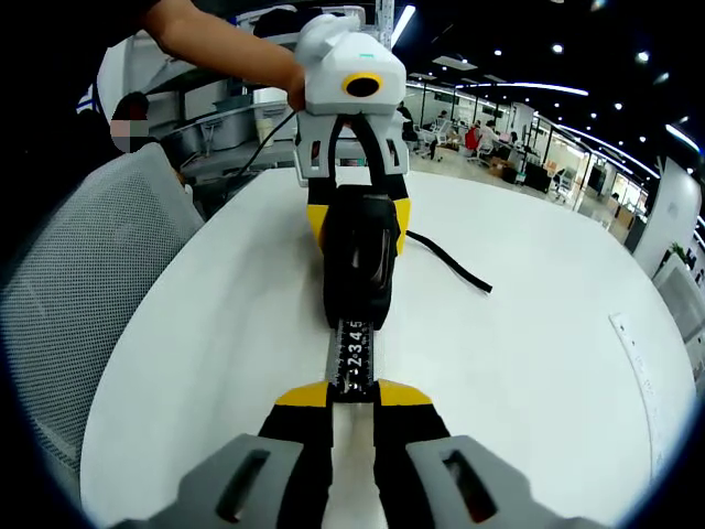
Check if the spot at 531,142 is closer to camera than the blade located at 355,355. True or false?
false
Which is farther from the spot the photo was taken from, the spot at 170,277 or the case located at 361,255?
spot at 170,277
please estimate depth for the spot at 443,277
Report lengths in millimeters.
216
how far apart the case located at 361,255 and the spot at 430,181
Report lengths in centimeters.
39.4
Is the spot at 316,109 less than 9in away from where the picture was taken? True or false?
true
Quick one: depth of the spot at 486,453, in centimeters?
4.6
